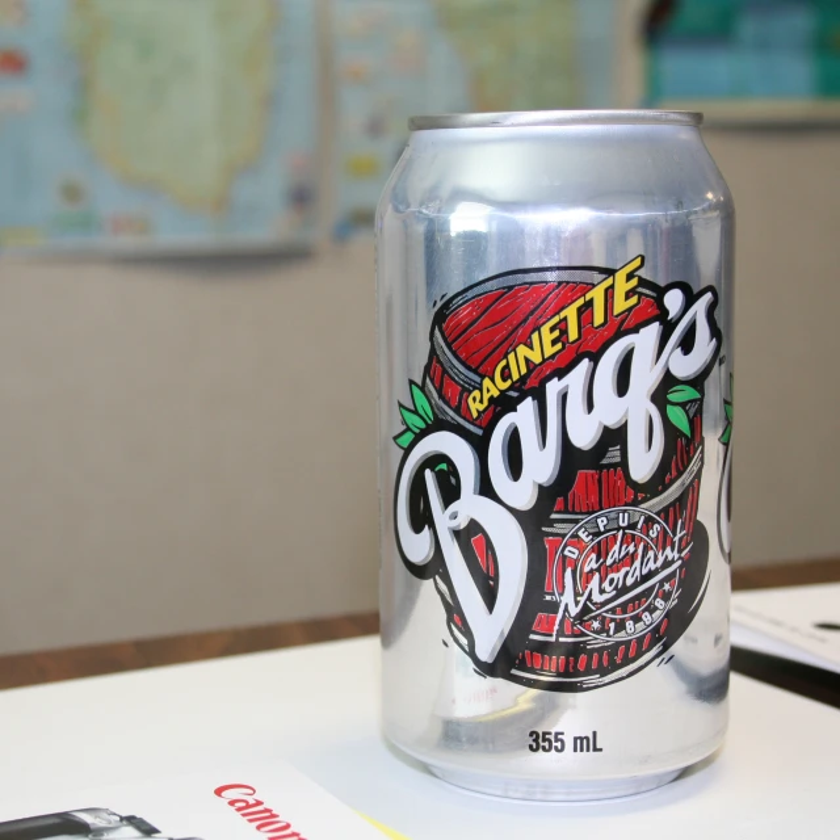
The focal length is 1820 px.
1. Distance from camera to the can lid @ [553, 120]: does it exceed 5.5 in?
Yes.
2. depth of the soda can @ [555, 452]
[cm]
Roughly 32.6 cm.
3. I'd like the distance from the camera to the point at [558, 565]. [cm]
Roughly 32.9 cm.
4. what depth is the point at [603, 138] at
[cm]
Roughly 32.9 cm.
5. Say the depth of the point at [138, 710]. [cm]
Roughly 39.8 cm.
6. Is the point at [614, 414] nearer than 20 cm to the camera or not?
No.
